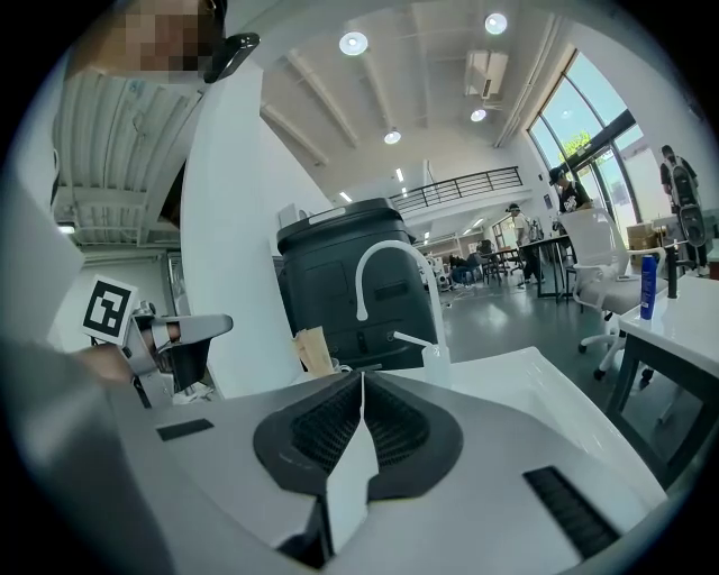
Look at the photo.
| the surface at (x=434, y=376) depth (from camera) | 0.318 m. |
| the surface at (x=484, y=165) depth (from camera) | 4.143 m. |
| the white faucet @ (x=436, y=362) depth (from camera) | 0.312 m. |
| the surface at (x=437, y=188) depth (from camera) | 4.851 m. |
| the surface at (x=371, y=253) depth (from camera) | 0.381 m. |
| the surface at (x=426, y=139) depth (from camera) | 4.202 m. |
